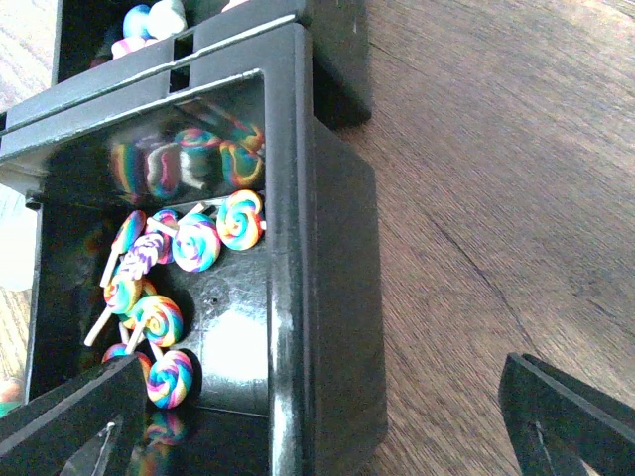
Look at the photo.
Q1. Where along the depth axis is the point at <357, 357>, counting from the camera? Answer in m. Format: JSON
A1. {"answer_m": 0.112}

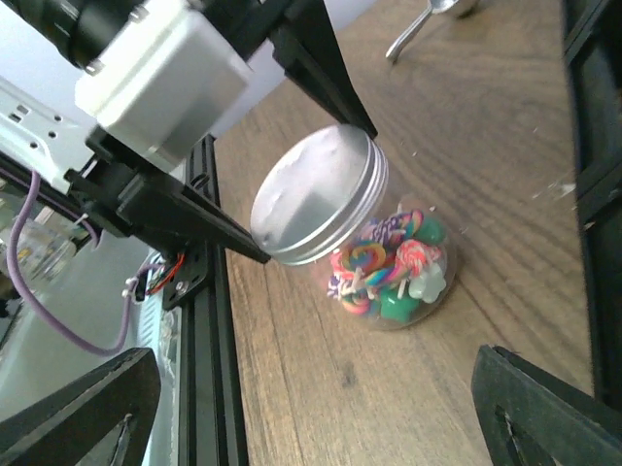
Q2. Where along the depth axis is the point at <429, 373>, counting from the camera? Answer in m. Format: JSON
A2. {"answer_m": 0.211}

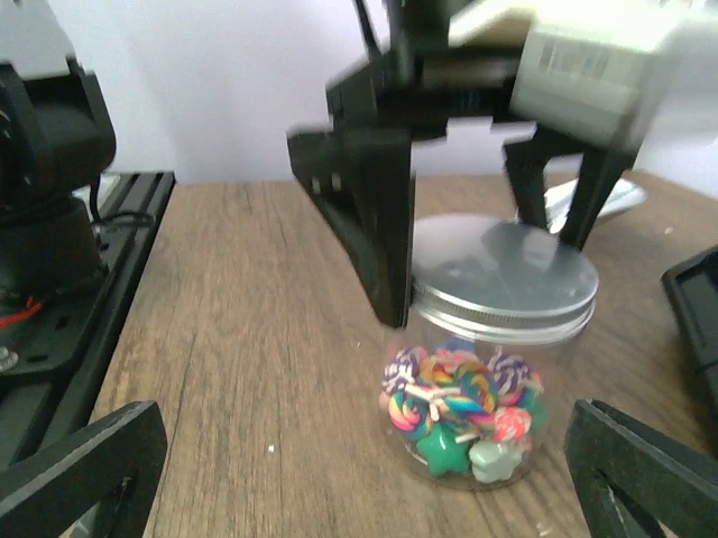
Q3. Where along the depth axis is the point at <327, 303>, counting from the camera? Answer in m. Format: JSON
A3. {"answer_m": 0.329}

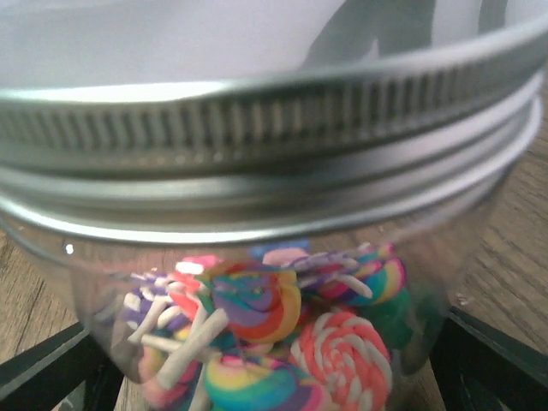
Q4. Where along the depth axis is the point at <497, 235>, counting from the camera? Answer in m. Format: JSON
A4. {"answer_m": 0.140}

